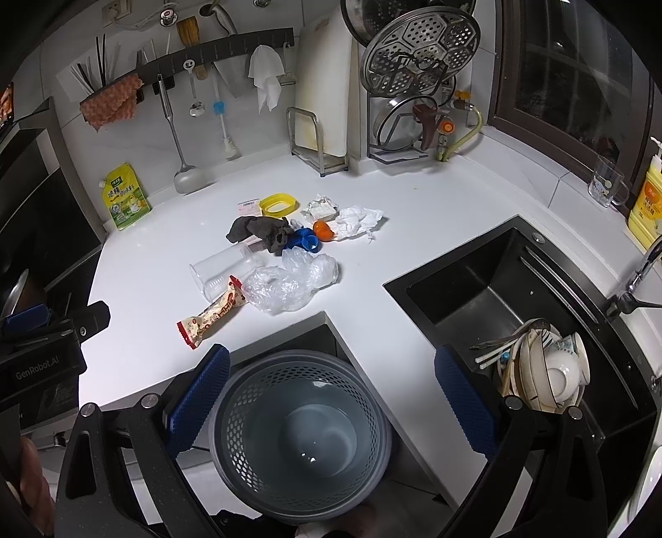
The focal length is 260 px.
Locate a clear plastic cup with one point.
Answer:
(223, 269)

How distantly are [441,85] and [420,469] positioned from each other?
0.798 meters

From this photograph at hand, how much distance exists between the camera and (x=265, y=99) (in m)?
0.526

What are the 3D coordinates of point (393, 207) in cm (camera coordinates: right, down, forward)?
(12.9, -16.0, 51.2)

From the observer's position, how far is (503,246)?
49.1 cm

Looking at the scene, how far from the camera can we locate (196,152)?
1.946 feet

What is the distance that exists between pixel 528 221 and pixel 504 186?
0.127 m

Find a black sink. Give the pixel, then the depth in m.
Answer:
(516, 298), 0.522 m

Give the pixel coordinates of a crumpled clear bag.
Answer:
(289,282)

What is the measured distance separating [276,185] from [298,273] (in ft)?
1.135

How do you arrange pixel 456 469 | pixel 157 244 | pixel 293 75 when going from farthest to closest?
pixel 293 75
pixel 157 244
pixel 456 469

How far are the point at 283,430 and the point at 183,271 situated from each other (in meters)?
0.415

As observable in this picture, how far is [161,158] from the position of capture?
21.50 inches

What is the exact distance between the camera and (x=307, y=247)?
424mm

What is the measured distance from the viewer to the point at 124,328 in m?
0.341

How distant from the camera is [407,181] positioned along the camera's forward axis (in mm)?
590

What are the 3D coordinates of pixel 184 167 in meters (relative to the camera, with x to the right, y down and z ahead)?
(-0.399, -0.310, 0.549)

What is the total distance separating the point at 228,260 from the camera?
1.392 ft

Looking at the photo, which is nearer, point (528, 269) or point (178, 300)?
point (178, 300)

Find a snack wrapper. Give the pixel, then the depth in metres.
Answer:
[213,312], 0.338 metres

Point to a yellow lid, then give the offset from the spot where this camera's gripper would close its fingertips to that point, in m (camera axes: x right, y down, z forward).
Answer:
(278, 204), offset (-0.122, -0.210, 0.410)

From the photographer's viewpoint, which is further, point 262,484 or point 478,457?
point 262,484

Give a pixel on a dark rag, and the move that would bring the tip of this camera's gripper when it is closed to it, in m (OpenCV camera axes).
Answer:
[260, 231], offset (-0.125, -0.124, 0.290)
